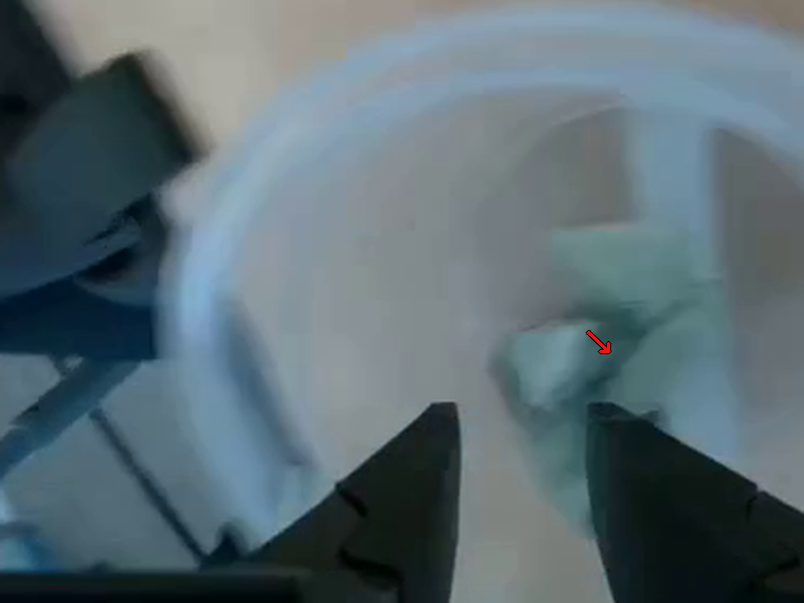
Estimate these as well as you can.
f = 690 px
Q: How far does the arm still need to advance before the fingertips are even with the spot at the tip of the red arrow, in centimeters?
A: 2.5
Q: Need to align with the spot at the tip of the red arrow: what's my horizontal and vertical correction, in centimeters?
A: right by 1.9, up by 0.2
